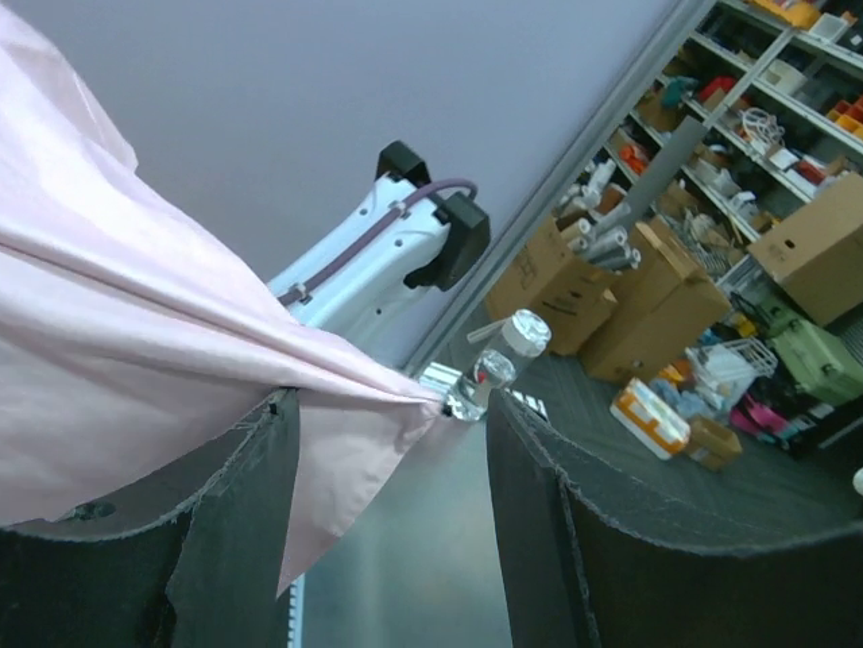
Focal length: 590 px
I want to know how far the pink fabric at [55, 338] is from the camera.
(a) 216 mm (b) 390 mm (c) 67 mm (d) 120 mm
(d)
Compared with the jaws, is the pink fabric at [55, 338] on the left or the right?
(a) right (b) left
(b)
